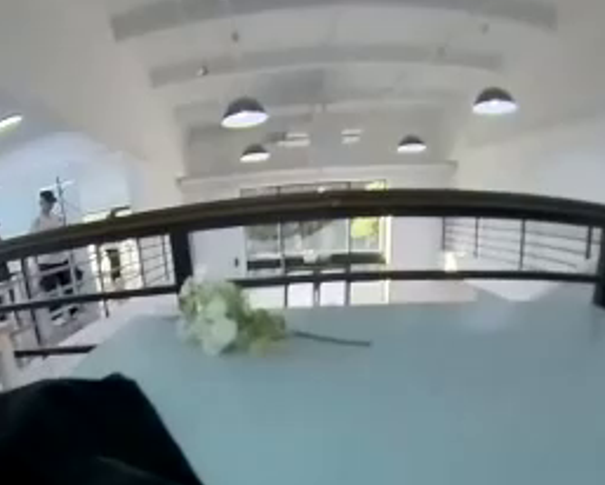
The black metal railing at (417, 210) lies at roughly 1.061 meters from the camera.
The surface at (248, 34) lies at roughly 4.801 meters from the camera.
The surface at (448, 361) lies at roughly 0.513 meters from the camera.
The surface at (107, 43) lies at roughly 3.997 meters from the camera.
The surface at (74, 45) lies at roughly 3.184 meters from the camera.
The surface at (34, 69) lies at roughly 2.474 meters from the camera.
